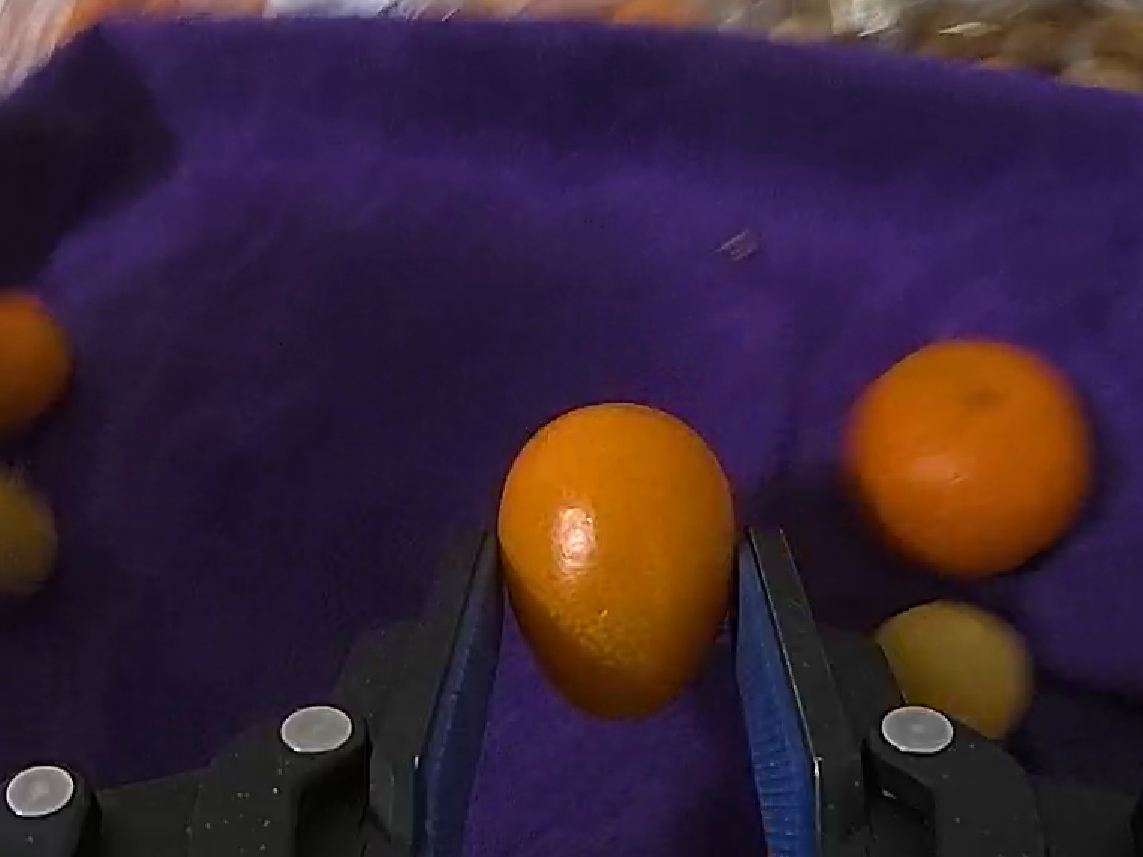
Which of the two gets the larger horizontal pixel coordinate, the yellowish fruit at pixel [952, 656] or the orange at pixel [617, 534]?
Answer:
the yellowish fruit
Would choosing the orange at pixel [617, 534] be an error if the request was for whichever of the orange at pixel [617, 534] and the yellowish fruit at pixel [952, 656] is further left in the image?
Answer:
no
